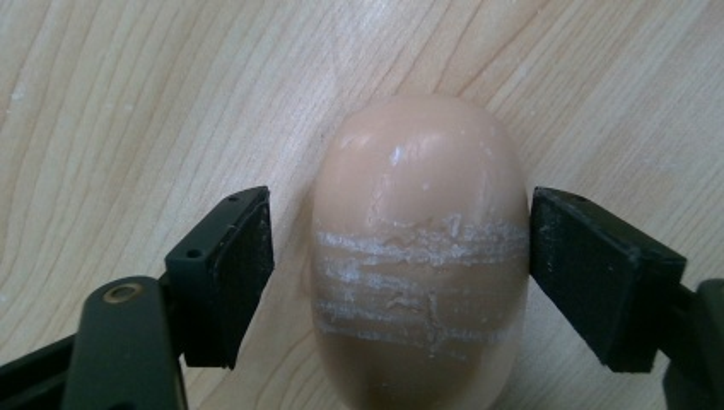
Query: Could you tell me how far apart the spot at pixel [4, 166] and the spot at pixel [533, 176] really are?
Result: 17 centimetres.
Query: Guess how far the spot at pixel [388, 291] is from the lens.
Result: 8 centimetres.
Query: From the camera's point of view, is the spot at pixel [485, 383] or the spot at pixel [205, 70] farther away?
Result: The spot at pixel [205, 70].
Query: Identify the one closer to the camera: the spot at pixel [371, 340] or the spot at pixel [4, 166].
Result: The spot at pixel [371, 340].
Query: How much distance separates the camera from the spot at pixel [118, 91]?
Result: 12 centimetres.
